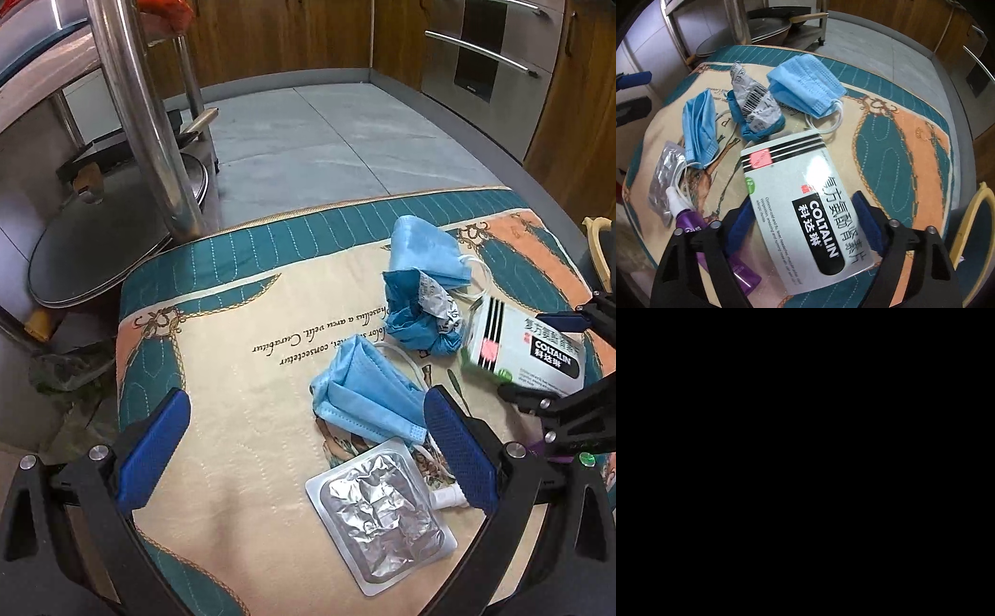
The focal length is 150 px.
Is the medicine box at pixel (806, 204) nearer than 7 centimetres to the camera or not? Yes or no? No
Is point (722, 79) nearer the camera than point (856, 124), or is it the reverse? Point (856, 124)
Depth reading at point (870, 64), in centimeters? No need to be exact. Don't use digits. Fifty-seven centimetres
